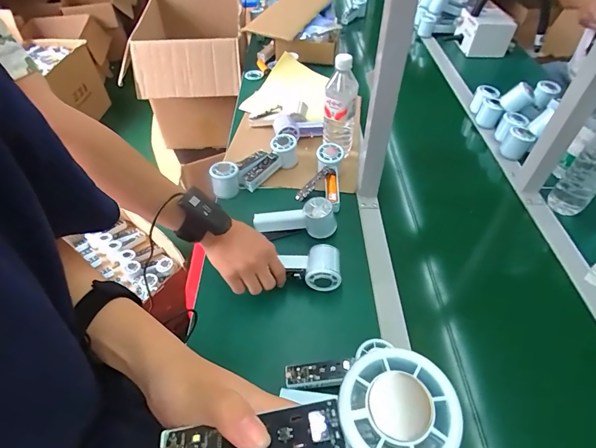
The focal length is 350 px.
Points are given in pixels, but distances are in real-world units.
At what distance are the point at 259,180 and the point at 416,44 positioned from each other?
884mm

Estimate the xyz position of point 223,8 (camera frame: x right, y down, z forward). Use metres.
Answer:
(-0.264, -0.771, 1.247)

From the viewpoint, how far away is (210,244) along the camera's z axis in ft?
1.697

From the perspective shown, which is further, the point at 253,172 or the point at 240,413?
the point at 253,172

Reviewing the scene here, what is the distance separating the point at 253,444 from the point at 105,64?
275.3 centimetres

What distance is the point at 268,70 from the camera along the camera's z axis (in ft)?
3.494

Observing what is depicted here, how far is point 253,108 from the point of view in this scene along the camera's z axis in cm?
112.8

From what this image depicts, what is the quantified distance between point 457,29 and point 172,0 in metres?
1.076

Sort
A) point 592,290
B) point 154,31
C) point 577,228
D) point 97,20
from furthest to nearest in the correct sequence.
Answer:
point 97,20
point 154,31
point 577,228
point 592,290

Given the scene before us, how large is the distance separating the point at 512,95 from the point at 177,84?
94.5 centimetres

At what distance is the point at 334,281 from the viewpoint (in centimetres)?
57.0

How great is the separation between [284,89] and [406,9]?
440 millimetres

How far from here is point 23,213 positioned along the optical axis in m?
0.217

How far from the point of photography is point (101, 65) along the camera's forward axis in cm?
230.3

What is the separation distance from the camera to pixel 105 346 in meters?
0.265

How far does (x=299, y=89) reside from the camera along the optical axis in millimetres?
1082

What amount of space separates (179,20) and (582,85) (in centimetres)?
130.0

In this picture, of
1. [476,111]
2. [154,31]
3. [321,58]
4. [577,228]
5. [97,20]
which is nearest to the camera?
[577,228]

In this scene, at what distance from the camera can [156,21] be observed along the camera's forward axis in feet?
4.386

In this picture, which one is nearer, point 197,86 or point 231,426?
point 231,426

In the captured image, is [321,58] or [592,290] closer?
[592,290]

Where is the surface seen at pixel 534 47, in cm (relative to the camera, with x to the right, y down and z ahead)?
(86.1, -64.1, 126.7)

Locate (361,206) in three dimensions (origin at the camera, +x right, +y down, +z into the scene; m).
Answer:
(0.130, -0.035, 0.713)
